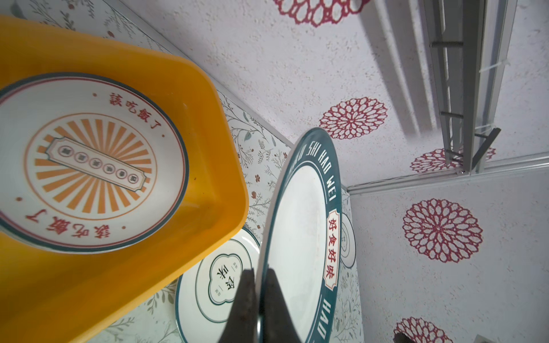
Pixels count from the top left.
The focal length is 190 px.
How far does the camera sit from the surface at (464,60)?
229 mm.
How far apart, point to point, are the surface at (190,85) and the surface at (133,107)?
approx 94 mm
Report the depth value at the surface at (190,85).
Roughly 302 mm.
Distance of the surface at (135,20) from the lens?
About 318 mm from the camera.
